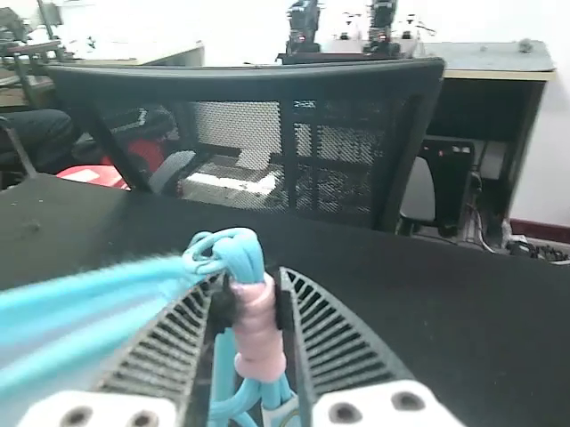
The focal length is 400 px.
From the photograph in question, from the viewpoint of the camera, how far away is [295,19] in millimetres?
1058

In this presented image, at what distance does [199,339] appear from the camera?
0.098m

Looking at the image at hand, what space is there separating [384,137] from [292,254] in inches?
6.47

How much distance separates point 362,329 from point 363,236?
0.361 metres

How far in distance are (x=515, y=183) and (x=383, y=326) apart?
1015mm

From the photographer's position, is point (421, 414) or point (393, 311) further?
point (393, 311)

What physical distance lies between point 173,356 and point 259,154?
0.407m

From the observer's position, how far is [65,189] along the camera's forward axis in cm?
59.4

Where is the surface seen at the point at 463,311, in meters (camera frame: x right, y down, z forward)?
(0.151, 0.086, 0.355)

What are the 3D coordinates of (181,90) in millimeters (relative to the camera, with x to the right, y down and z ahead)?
(-121, -135, 440)

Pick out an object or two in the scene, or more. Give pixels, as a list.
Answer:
- black mesh chair (268, 134)

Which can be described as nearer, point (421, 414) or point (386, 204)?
point (421, 414)

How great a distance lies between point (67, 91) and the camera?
1.588 ft

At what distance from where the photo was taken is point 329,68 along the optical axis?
0.402 meters

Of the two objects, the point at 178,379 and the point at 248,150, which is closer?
the point at 178,379

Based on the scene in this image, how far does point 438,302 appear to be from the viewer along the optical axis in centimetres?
36.6

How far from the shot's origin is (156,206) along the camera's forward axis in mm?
540

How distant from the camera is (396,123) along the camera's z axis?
0.430 m
